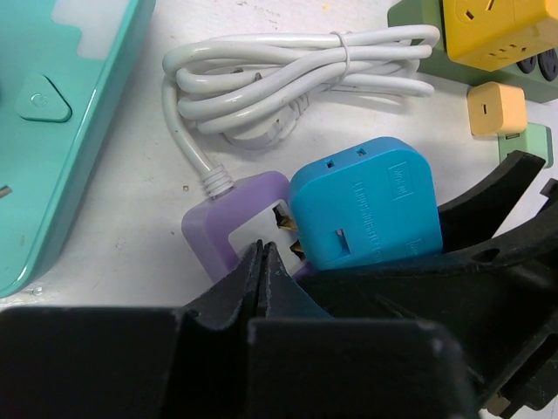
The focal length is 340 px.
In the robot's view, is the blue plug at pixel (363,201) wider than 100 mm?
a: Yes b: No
b: No
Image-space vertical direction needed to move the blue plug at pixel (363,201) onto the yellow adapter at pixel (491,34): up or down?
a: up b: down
a: up
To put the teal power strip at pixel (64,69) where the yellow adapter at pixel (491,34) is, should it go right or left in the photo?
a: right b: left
a: right
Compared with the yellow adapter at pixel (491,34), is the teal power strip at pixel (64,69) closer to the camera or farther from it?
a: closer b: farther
a: closer
